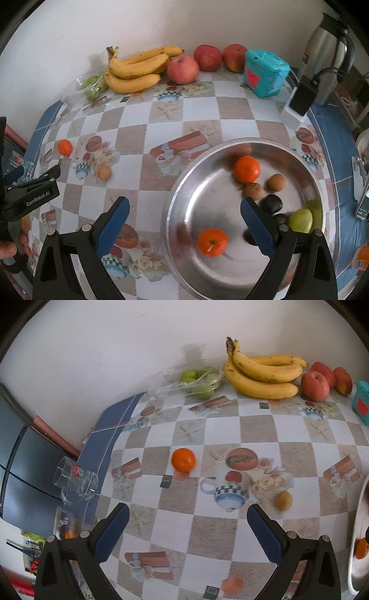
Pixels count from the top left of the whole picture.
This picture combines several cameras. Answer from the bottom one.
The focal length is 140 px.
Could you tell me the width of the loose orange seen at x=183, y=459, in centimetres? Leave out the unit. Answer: 3.8
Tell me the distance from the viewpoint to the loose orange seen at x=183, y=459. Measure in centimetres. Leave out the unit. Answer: 22.1
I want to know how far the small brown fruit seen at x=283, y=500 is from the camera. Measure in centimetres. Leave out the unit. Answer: 15.1
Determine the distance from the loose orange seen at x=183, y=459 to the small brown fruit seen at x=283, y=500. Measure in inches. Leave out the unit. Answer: 6.3
